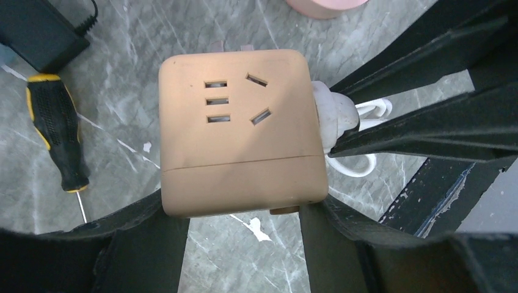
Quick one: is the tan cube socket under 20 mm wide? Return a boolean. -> false
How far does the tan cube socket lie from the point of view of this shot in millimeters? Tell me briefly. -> Depth: 88 mm.
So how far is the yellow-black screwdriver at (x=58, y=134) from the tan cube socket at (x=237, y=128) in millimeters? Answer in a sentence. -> It's about 157 mm.
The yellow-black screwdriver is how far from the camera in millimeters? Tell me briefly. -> 177 mm from the camera.
